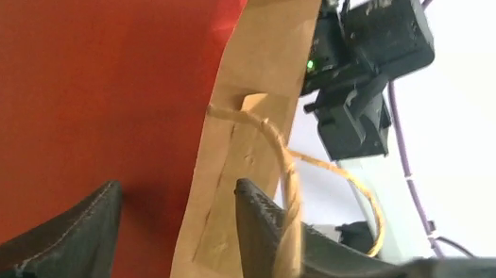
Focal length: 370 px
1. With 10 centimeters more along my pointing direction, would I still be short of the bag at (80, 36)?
nope
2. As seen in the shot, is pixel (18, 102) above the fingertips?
yep
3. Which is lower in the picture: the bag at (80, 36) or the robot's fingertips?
the robot's fingertips
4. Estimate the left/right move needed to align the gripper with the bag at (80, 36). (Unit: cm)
left: 4.7 centimeters
